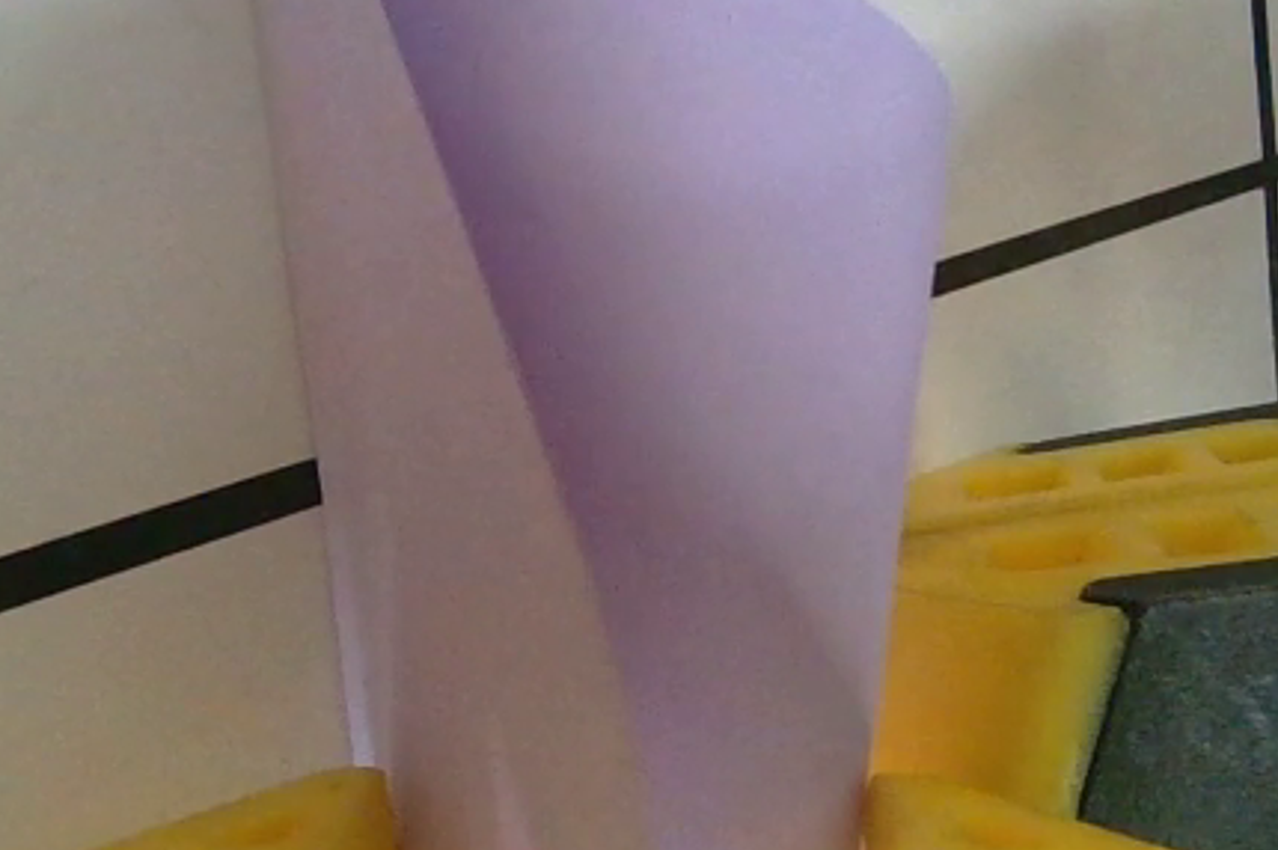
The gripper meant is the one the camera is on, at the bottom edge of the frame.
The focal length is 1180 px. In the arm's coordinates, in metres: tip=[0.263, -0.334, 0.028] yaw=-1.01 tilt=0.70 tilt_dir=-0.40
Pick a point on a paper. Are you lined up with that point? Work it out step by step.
Paper: at (661, 482)
Where the gripper would land if it went straight down: (624, 830)
Error right in the picture ~ 0.000 m
Error up in the picture ~ 0.028 m
Picture right, in the arm's axes = (cos(yaw), sin(yaw)) = (cos(-1.01), sin(-1.01)) = (0.532, -0.847)
Picture up, in the arm's axes = (-sin(yaw), cos(yaw)) = (0.847, 0.532)
Move = error right * picture right + error up * picture up = 0.000 * (0.532, -0.847) + 0.028 * (0.847, 0.532) = (0.024, 0.015) m
Target = tip + move = (0.263, -0.334) + (0.024, 0.015) = (0.287, -0.319) m
Length of the move = sqrt(0.024**2 + 0.015**2) = 0.028 m
Lined up (within 0.02 m)? 0.028 >= 0.02, so no
